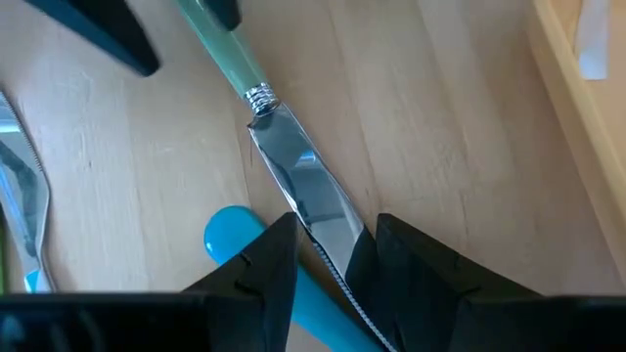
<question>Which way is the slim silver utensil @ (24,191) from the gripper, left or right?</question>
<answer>Left</answer>
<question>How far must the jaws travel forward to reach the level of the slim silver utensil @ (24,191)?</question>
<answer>1.2 inches</answer>
